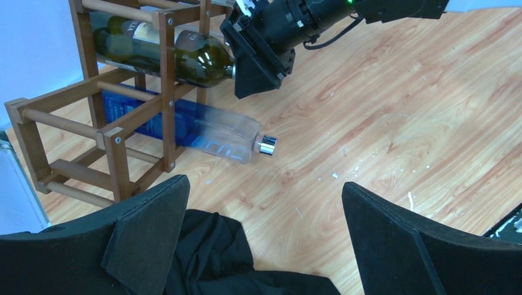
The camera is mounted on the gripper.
Input: Along the gripper's forward direction, how far do the fingertips have left to the black cloth at (212, 270)?
A: 0.019 m
B: 0.038 m
Output: B
Input: gripper pushed 0.6 m where it points... still short of the bottle at (125, 37)?
A: Yes
B: No
Output: B
Input: What's the depth to the rack at (29, 112)?
A: 0.274 m
B: 0.140 m
C: 1.041 m
D: 0.534 m
Output: A
